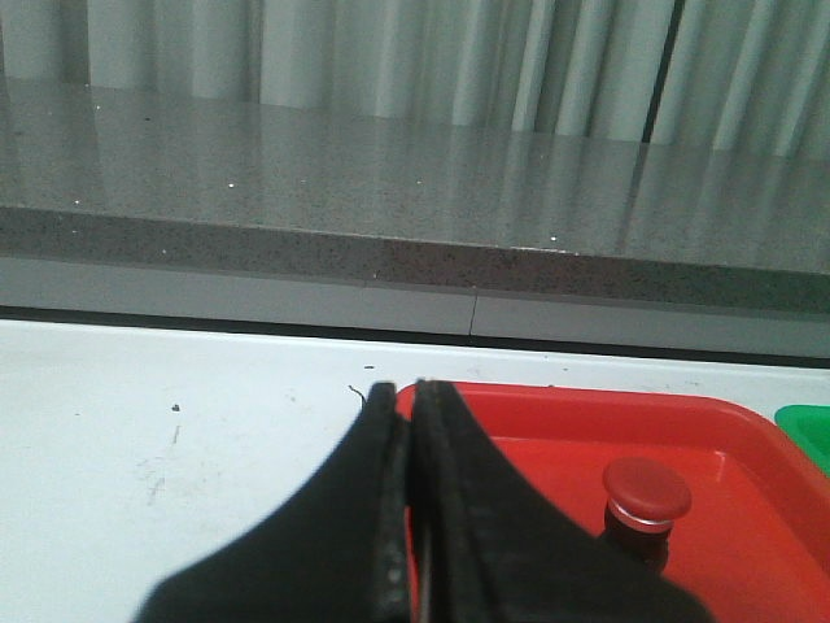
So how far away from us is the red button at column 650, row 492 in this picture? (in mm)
~282 mm.
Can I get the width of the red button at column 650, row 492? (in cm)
~3.7 cm.
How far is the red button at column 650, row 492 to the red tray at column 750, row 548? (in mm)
~130 mm.
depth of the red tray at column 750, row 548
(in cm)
~36.2 cm.
